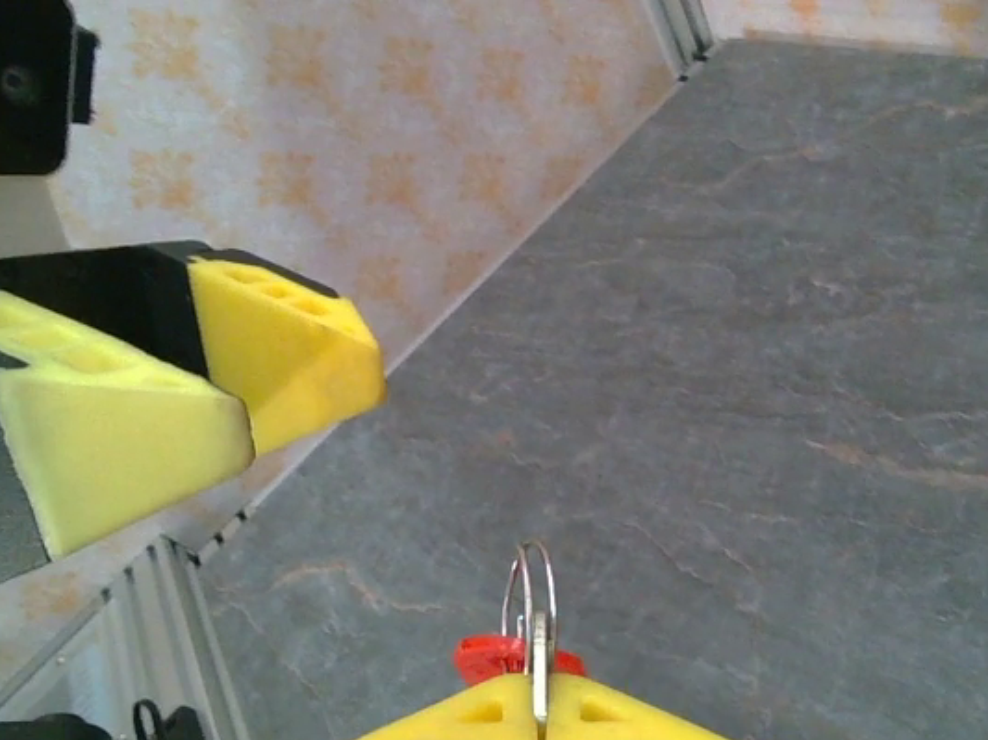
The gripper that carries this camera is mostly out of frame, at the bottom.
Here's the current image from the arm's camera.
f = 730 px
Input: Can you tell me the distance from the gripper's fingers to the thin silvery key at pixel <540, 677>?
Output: 1.0 cm
